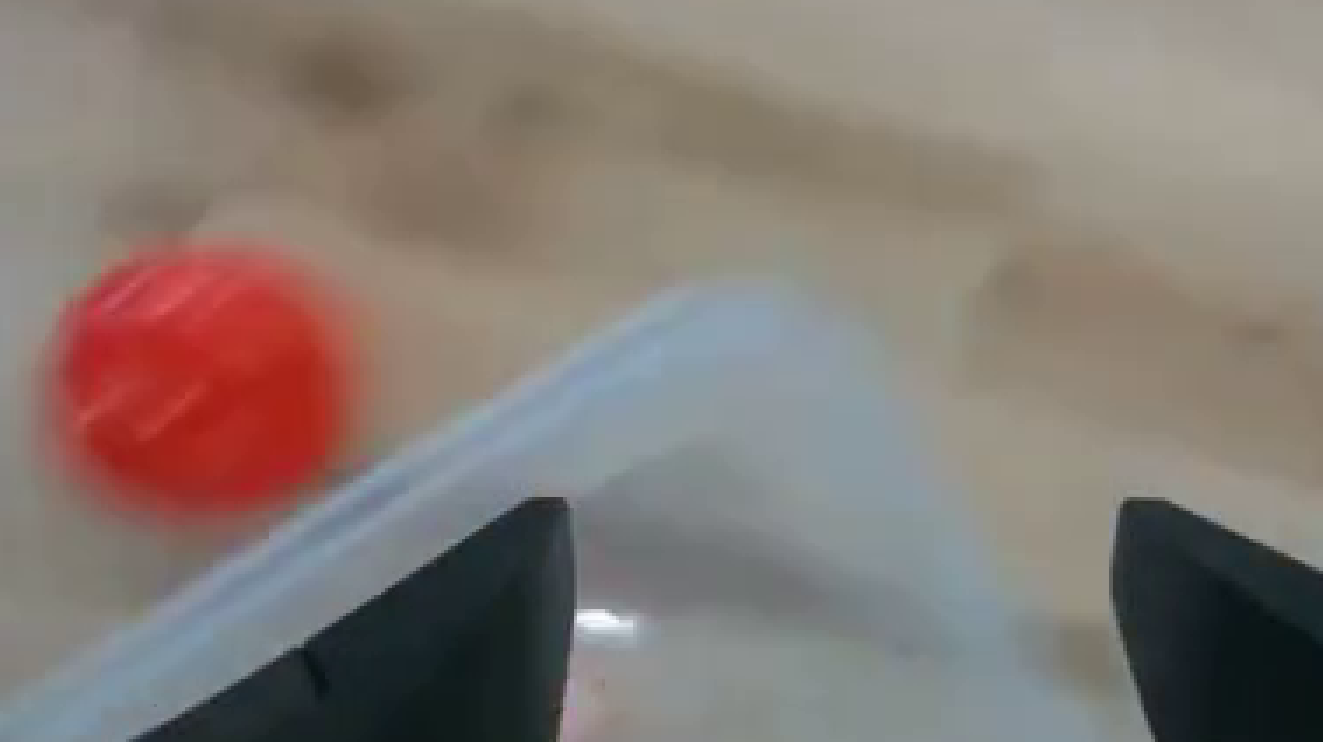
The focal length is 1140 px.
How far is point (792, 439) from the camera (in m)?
0.259
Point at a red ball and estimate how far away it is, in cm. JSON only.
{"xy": [201, 386], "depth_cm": 24.7}
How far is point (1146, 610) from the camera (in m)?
0.101
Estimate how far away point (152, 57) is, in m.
0.247
